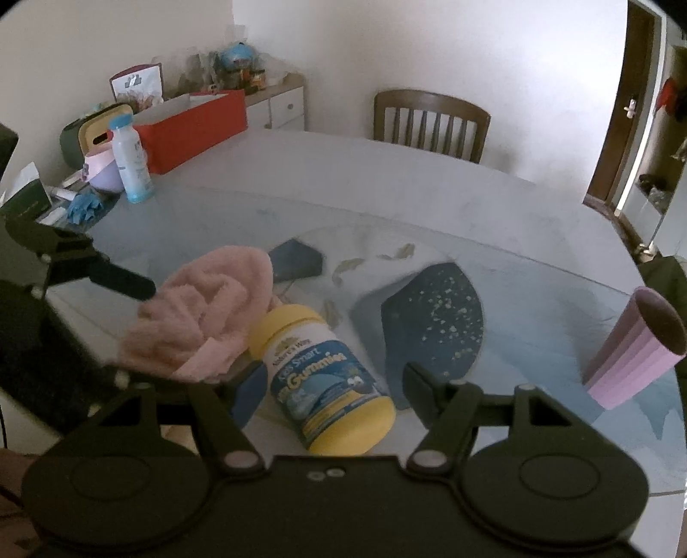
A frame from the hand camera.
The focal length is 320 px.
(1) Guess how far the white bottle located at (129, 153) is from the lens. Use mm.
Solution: 409 mm
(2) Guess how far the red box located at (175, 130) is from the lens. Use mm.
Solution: 522 mm
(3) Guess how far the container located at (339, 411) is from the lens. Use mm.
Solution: 169 mm
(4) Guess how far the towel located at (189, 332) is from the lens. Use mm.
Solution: 196 mm
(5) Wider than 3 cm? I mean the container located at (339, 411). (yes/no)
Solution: yes
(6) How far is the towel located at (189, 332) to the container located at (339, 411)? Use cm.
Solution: 11.1 cm
